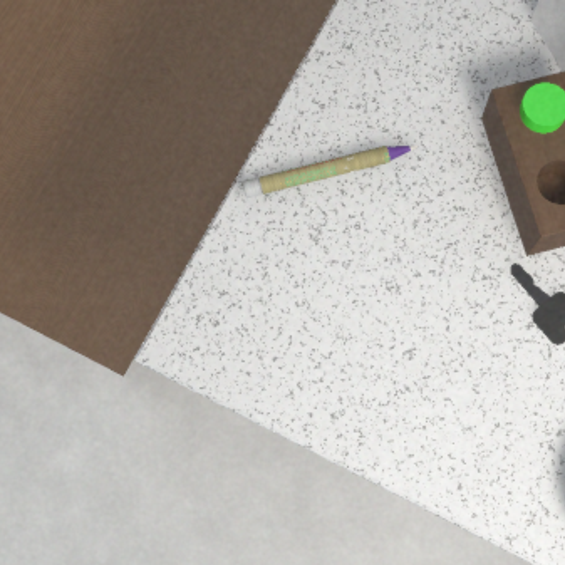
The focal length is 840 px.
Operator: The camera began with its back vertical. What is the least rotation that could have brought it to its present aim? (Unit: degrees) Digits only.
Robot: 75
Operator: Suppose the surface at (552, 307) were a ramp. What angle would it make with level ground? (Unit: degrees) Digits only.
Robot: 1
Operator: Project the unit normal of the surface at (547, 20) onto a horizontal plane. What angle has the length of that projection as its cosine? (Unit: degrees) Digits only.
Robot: 0
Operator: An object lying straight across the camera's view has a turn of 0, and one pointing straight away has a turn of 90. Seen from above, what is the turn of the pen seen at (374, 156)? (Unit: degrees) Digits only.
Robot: 14
